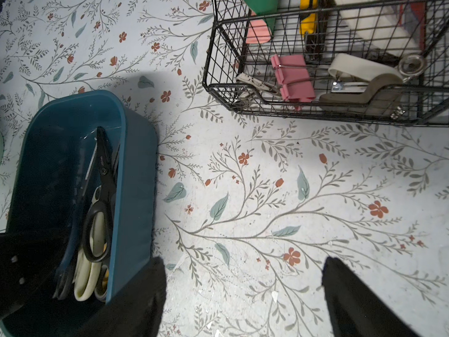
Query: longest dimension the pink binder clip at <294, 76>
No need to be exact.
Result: 0.05 metres
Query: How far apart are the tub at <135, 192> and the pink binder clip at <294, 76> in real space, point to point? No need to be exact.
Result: 0.20 metres
